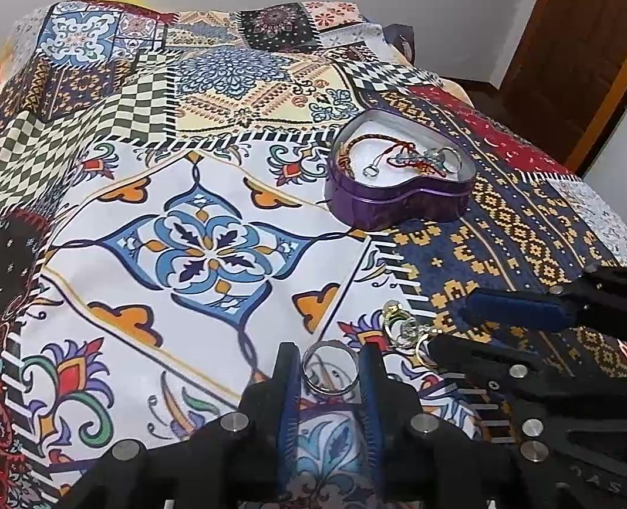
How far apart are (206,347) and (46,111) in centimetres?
42.1

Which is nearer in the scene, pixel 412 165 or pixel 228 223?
pixel 228 223

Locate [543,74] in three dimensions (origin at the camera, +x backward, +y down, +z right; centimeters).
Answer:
(-151.4, -101.2, 125.6)

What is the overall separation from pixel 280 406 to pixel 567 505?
7.3 cm

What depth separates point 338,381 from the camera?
0.140m

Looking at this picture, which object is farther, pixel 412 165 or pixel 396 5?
pixel 396 5

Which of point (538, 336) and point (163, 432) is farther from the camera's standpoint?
point (538, 336)

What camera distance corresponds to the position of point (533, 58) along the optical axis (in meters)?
1.545

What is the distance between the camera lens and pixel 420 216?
231mm

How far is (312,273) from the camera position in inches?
7.72

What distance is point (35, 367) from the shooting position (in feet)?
0.345

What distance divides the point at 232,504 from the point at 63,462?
9.1 centimetres

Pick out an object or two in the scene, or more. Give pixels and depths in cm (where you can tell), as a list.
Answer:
- wooden door [606, 3]
- wide silver ring [330, 367]
- patchwork bedspread [189, 249]: 18.3 cm
- purple heart-shaped box [398, 190]: 20.6 cm

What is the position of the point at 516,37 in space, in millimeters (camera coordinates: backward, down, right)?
(-1601, -1306, 1181)

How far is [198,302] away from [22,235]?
0.154 m

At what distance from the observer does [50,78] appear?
355mm

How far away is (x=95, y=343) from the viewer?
120mm

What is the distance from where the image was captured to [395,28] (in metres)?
1.273
